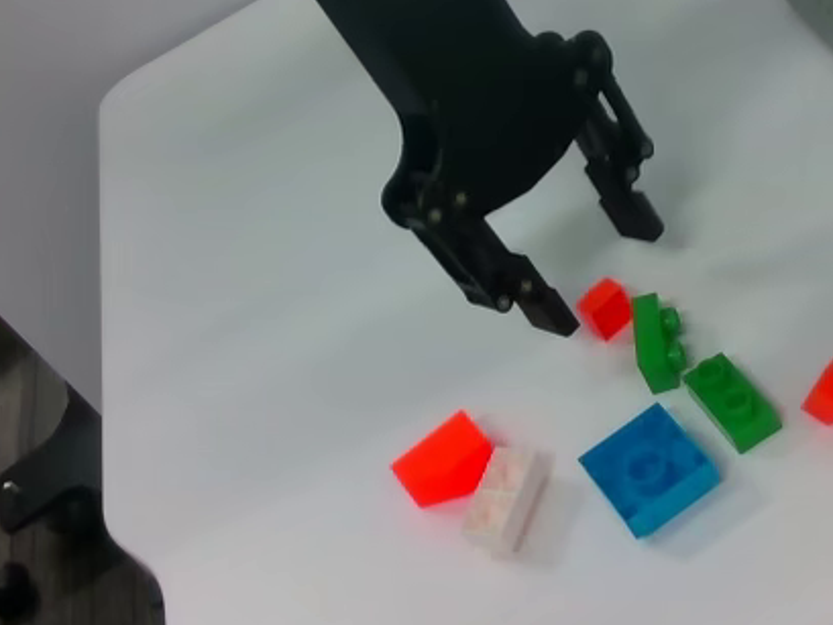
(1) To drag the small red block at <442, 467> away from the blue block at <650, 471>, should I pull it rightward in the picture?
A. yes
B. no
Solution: B
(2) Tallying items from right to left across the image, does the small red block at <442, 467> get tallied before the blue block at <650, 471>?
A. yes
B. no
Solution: B
